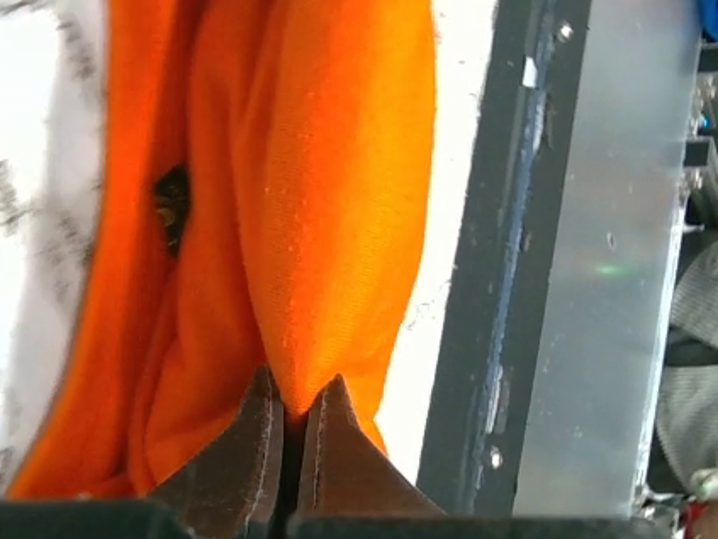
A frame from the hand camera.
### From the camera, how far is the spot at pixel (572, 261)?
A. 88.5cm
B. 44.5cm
B. 44.5cm

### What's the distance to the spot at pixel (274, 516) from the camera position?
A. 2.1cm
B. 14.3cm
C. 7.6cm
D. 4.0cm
C. 7.6cm

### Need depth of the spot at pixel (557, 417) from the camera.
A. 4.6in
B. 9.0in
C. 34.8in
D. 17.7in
D. 17.7in

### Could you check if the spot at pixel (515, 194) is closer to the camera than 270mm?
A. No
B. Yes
A. No

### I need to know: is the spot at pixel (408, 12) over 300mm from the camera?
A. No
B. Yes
A. No

